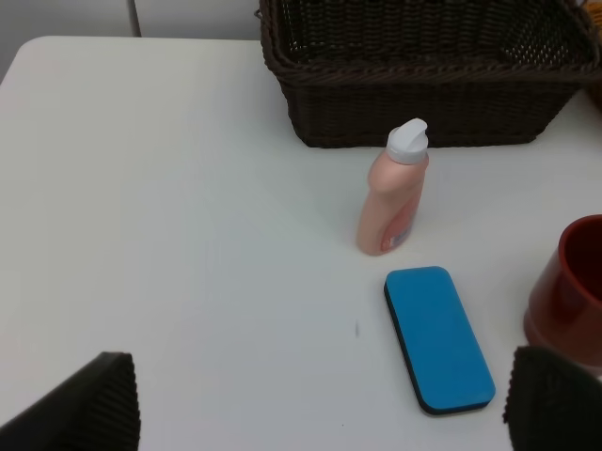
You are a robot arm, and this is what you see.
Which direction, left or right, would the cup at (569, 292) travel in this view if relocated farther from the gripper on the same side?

right

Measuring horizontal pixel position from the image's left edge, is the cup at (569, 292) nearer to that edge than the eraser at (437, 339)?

no

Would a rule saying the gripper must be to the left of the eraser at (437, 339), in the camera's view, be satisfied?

yes

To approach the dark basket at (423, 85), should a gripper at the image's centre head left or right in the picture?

right

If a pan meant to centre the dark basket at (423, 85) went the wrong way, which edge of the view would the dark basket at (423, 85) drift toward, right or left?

right

